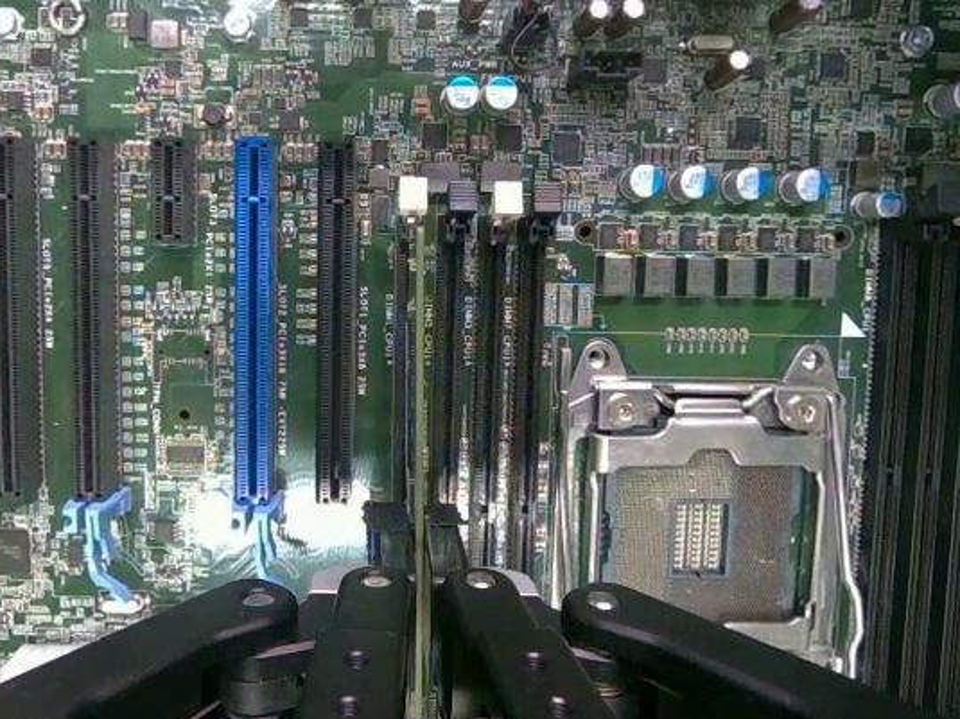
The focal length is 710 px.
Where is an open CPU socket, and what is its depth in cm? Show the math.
Location: (706, 517)
Edges: (557, 502), (846, 509)
Apparent span = √((846 - 557)² + (509 - 502)²) = 289 px
Real span ≈ 7.5 cm
Depth = focal length × real span / apparent span = 710 × 7.5 / 289 = 18.4 cm
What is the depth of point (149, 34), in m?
0.178
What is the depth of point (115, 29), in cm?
17.8
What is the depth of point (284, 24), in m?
0.178
